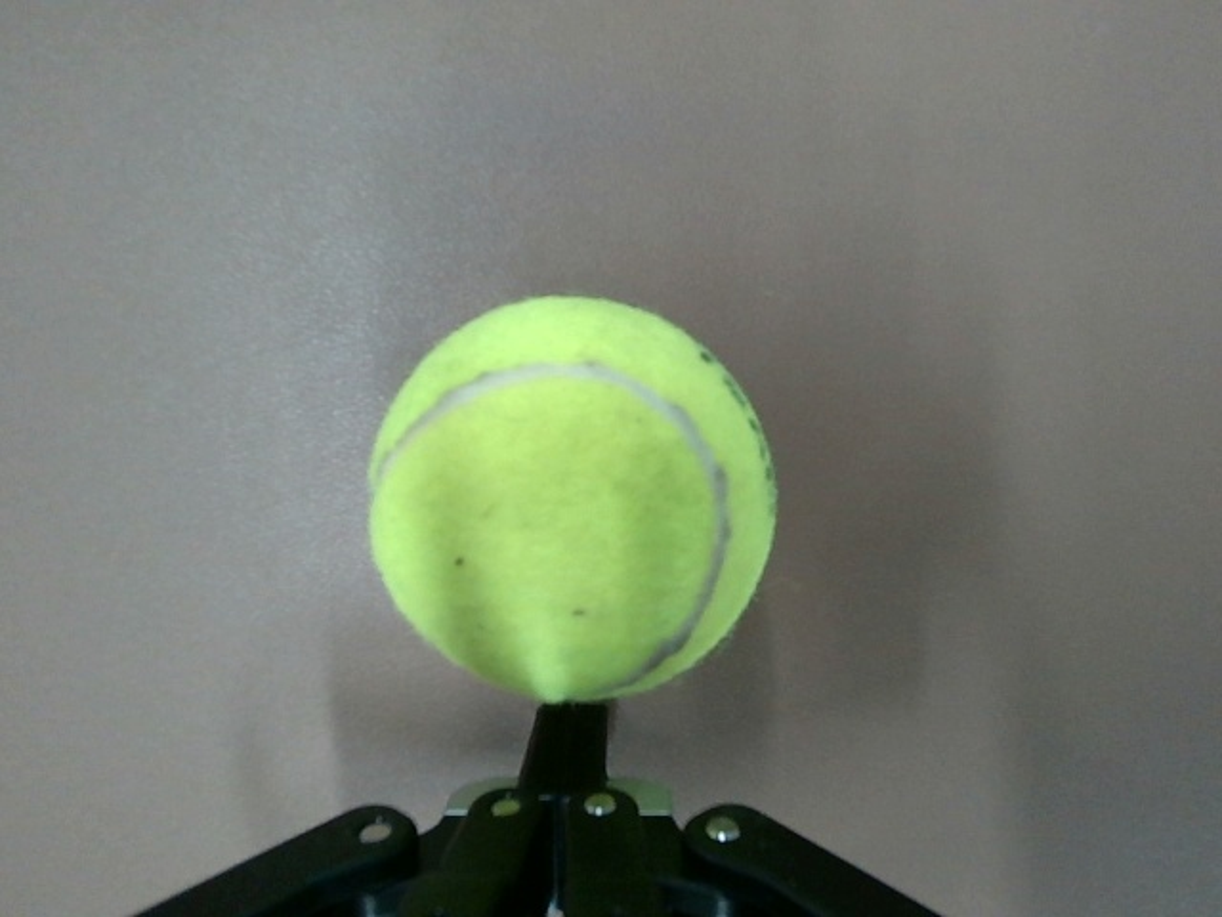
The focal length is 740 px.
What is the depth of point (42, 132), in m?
0.143
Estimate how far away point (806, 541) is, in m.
0.159
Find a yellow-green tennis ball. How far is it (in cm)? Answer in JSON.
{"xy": [575, 488], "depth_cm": 10.0}
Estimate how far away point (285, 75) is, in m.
0.145
